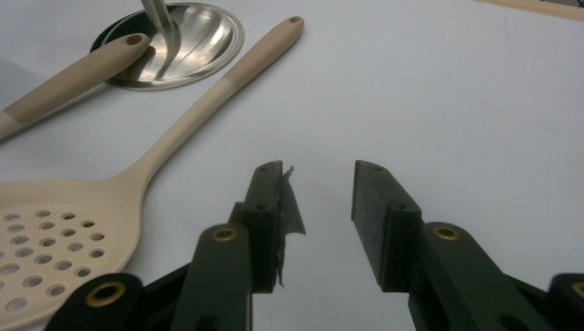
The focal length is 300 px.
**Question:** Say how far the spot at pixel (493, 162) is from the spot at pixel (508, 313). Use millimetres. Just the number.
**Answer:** 191

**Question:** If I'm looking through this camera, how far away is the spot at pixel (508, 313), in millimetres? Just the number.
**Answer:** 48

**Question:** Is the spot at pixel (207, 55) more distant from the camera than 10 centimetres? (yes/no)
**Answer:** yes

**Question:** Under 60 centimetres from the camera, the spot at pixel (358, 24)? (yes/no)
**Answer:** yes

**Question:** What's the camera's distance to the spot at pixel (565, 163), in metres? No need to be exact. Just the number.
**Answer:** 0.20

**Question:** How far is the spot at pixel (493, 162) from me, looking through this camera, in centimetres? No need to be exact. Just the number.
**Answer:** 21

